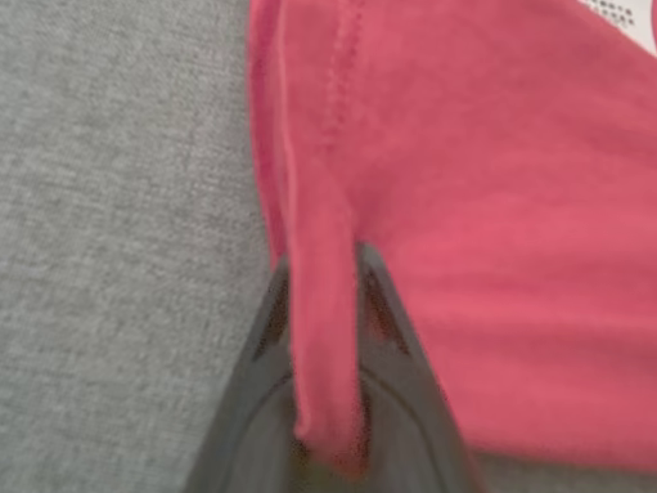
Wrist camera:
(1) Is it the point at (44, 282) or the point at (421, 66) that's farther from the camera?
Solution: The point at (421, 66)
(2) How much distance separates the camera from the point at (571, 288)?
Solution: About 108 mm
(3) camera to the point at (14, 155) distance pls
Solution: About 101 mm
